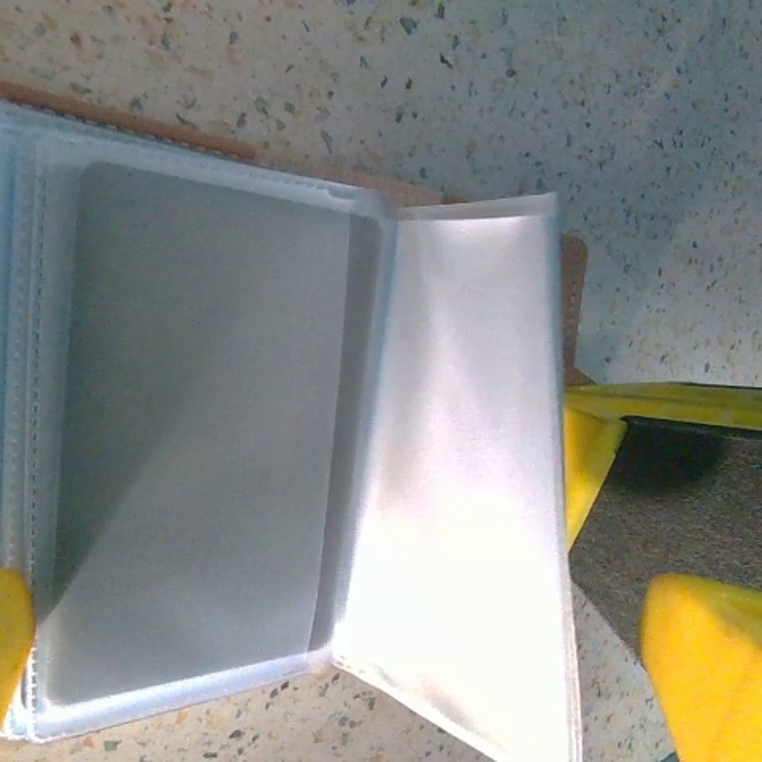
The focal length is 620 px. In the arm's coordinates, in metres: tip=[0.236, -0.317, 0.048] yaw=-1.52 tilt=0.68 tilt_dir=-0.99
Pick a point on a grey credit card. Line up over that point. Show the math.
Grey credit card: pixel (197, 445)
Going straight down, the gripper lands at: (245, 543)
Gap right in the image ≈ -0.008 m
Gap up in the image ≈ 0.019 m
Image right, in the arm's axes = (cos(yaw), sin(yaw)) = (cos(-1.52), sin(-1.52)) = (0.051, -0.999)
Image up, in the arm's axes = (-sin(yaw), cos(yaw)) = (0.999, 0.051)
Move = gap right × image right + gap up × image up = -0.008 × (0.051, -0.999) + 0.019 × (0.999, 0.051) = (0.019, 0.009) m
Goal = tip + move = (0.236, -0.317) + (0.019, 0.009) = (0.255, -0.308) m
Length of the move = √(0.019² + 0.009²) = 0.021 m
Lined up before moving (within 0.02 m)? 0.021 ≥ 0.02, so no
